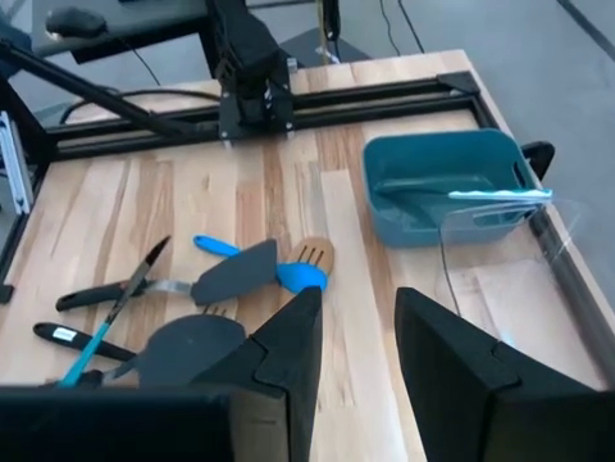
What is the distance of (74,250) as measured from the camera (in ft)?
1.969

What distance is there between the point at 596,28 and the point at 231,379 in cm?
310.1

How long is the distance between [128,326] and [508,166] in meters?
0.537

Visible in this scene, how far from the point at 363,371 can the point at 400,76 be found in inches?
21.60

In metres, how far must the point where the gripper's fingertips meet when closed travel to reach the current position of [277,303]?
0.418

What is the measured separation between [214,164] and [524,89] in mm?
1995

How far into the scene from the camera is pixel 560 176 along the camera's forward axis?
1727 mm

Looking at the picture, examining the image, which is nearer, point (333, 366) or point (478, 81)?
point (333, 366)

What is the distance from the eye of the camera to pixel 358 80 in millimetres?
774

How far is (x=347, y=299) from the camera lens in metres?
0.516

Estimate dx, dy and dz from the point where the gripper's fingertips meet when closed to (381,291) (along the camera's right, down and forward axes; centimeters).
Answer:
(7.8, 5.7, 40.9)

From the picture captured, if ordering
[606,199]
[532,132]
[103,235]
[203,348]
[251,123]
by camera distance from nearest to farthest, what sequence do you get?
1. [203,348]
2. [103,235]
3. [251,123]
4. [606,199]
5. [532,132]

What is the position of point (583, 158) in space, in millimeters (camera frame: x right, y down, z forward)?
(1210, -317, 1774)

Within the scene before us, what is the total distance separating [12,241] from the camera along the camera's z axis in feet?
2.036

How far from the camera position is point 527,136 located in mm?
1889

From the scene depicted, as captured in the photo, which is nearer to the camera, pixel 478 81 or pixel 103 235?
pixel 103 235

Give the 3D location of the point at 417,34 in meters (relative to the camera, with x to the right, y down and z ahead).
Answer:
(0.658, -1.180, 2.473)

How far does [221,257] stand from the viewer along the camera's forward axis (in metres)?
0.571

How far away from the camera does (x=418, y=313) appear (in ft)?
0.272

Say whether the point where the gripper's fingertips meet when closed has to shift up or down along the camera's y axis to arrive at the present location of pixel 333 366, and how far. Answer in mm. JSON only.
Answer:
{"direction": "down", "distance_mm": 134}

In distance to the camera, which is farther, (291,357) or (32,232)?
(32,232)

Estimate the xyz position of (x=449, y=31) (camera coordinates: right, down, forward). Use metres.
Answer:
(0.856, -1.203, 2.479)

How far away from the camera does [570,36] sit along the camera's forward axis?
2338 millimetres

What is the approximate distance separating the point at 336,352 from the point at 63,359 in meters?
0.325

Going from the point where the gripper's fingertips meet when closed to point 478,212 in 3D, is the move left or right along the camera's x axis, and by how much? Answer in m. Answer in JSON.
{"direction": "right", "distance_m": 0.187}

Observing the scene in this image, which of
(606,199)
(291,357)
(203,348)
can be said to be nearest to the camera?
(291,357)

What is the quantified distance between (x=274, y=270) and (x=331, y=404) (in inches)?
6.35
